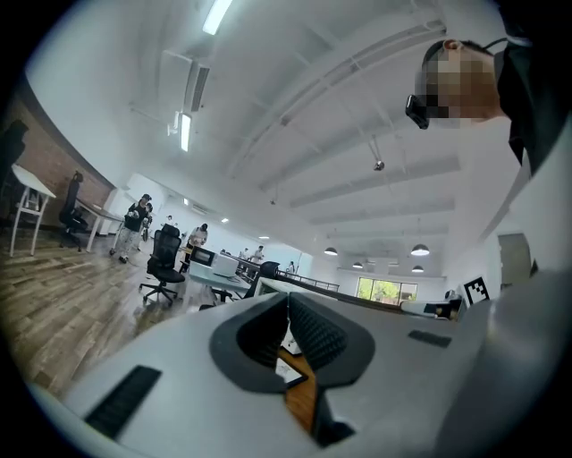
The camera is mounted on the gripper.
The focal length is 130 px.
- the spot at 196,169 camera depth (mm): 3354
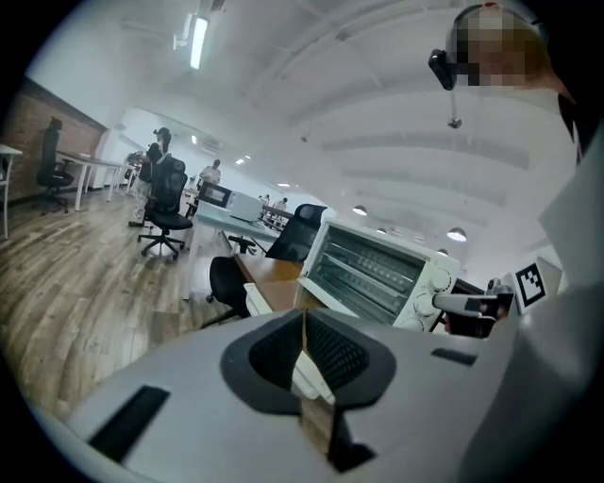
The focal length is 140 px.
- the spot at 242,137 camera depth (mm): 2863
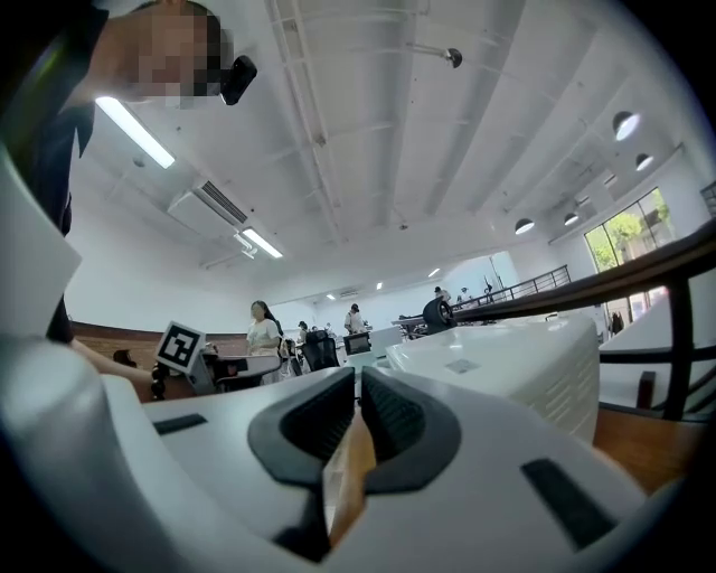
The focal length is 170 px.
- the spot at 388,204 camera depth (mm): 3411
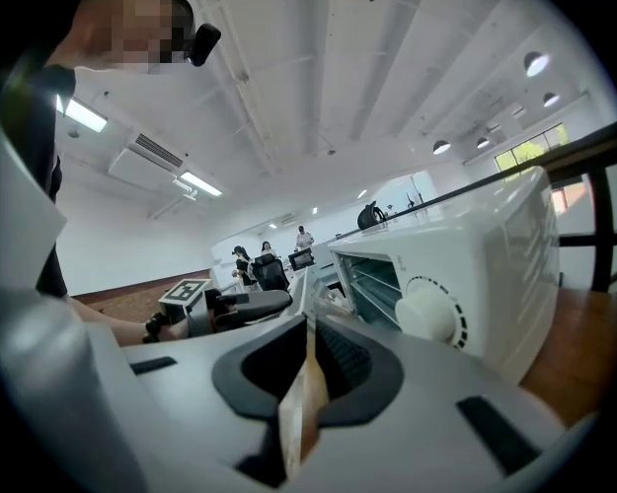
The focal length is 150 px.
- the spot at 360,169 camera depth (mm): 3825
